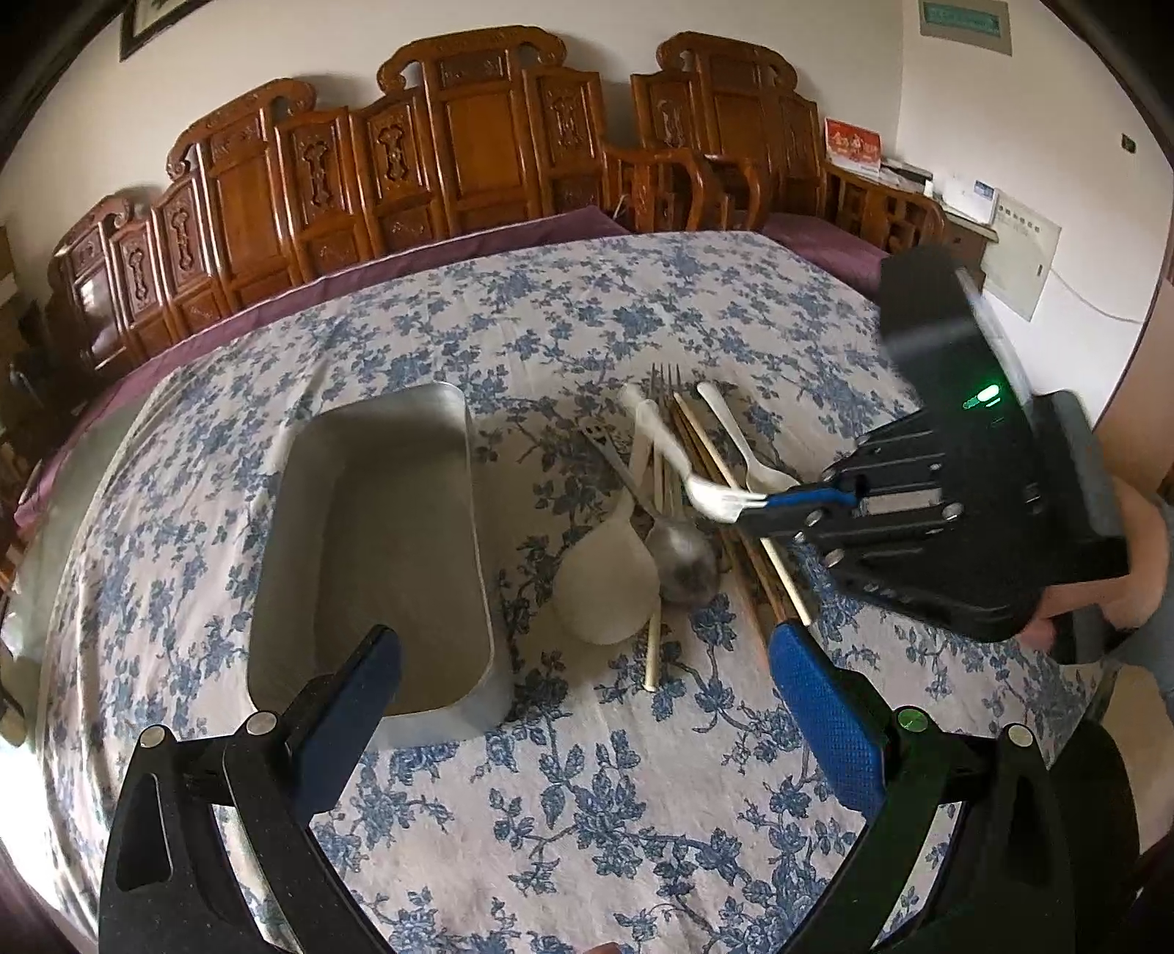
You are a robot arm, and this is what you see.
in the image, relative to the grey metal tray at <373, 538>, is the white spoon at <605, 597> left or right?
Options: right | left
right

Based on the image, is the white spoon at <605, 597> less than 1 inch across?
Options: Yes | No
No

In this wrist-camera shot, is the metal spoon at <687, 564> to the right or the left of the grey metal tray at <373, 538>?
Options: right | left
right

